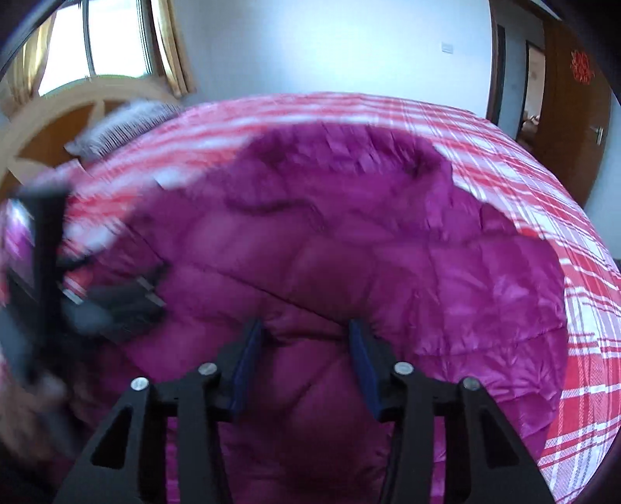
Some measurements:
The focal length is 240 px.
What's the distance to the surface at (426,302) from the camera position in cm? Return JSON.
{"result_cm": 13.0}
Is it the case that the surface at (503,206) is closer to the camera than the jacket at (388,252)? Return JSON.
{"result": false}
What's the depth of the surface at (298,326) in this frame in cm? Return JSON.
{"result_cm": 12.5}
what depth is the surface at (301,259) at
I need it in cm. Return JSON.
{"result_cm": 15.4}
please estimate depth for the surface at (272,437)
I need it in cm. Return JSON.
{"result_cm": 8.9}
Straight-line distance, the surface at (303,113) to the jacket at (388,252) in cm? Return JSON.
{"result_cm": 63.9}
